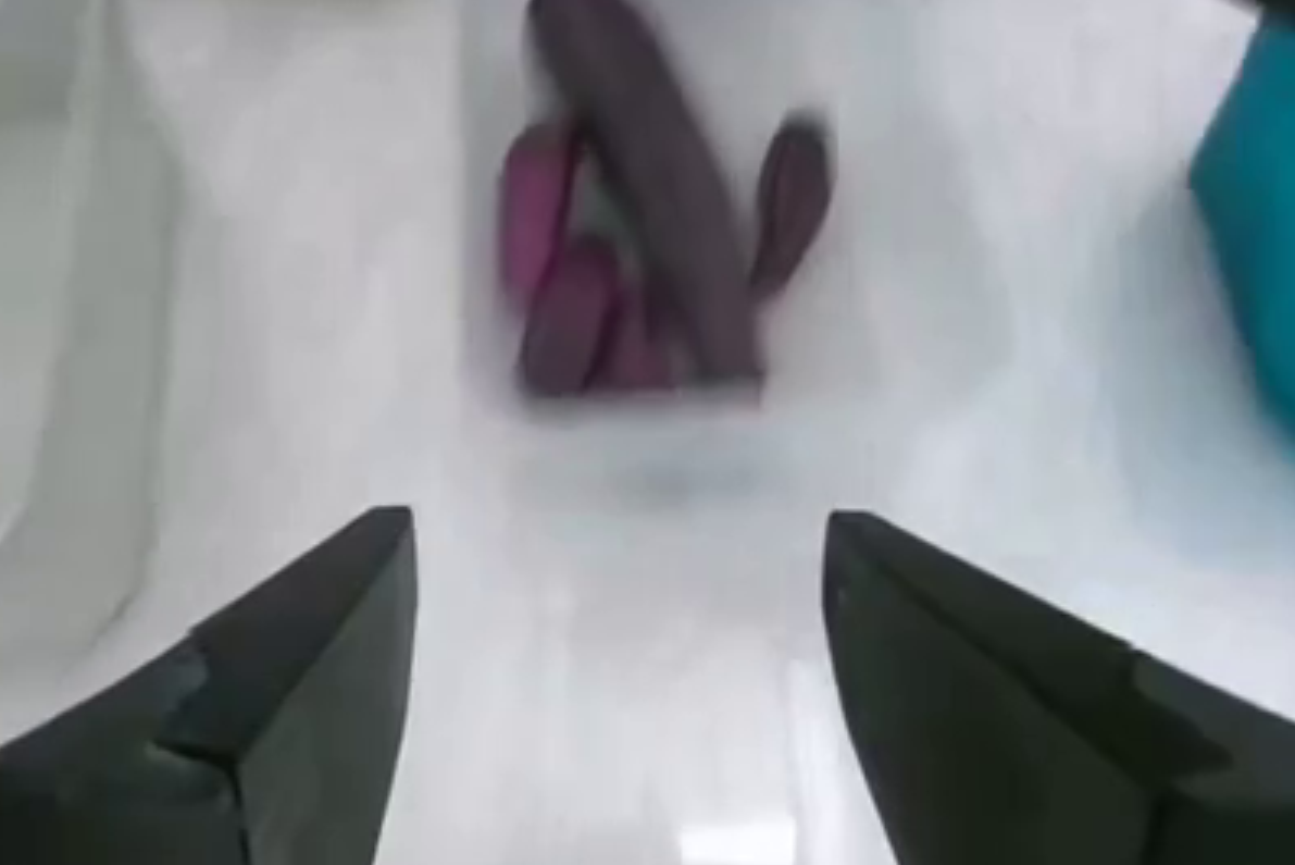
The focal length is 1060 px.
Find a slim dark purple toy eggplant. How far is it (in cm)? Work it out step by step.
Position in the image: (601, 53)
Opposite edges: (615, 197), (712, 150)
Size in the image = √((712 − 615)² + (197 − 150)²) = 108 px
True size ≈ 2.9 cm
Distance from the camera = focal length × true size ÷ size in the image = 1060 × 2.9 ÷ 108 = 28.5 cm
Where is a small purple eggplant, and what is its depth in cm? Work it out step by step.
Position in the image: (797, 181)
Opposite edges: (788, 281), (801, 115)
Size in the image = √((801 − 788)² + (281 − 115)²) = 167 px
True size ≈ 5.1 cm
Distance from the camera = focal length × true size ÷ size in the image = 1060 × 5.1 ÷ 167 = 32.4 cm
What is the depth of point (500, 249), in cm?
29.9
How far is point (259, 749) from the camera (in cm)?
6.1
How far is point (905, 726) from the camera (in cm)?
8.7
